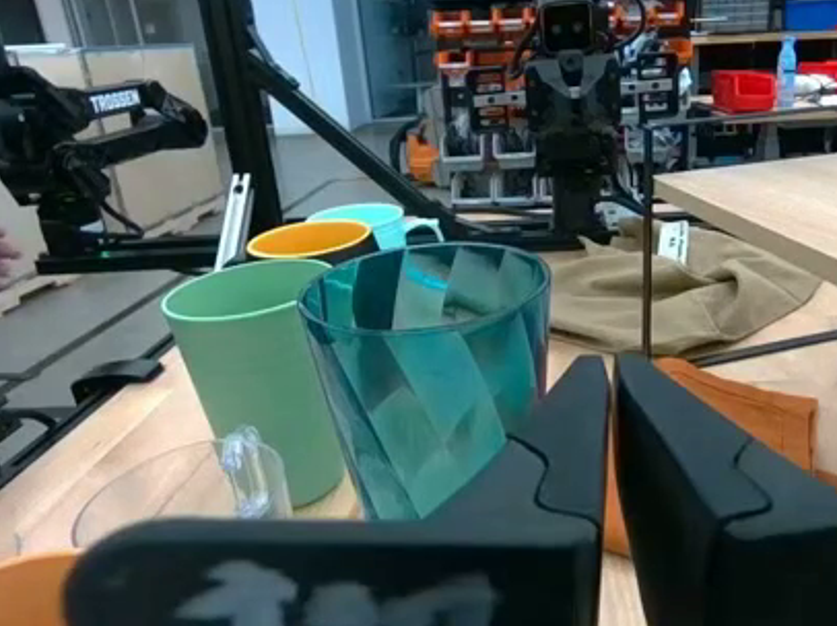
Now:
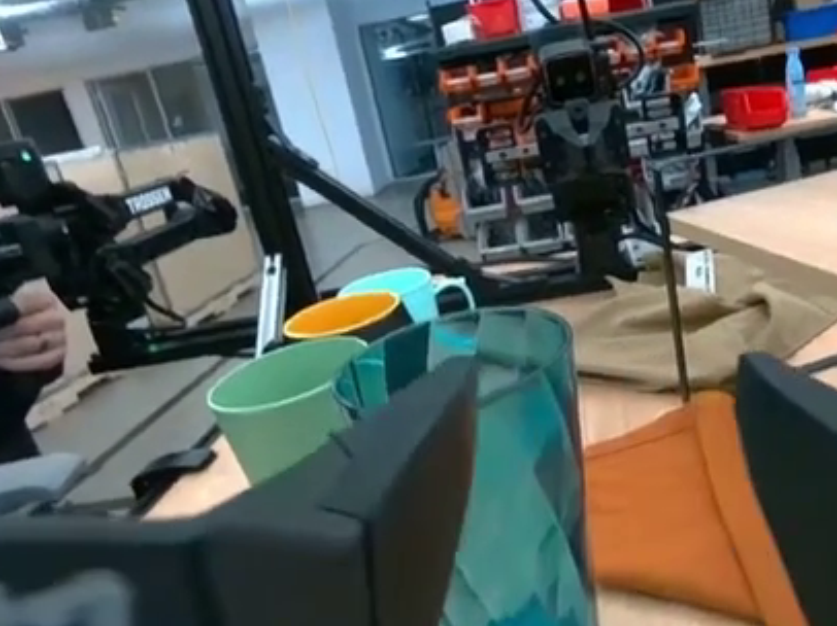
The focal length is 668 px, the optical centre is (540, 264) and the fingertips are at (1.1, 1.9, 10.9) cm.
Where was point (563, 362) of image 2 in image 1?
[539, 302]
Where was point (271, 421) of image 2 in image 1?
[228, 334]
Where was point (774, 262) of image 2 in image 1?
[753, 233]
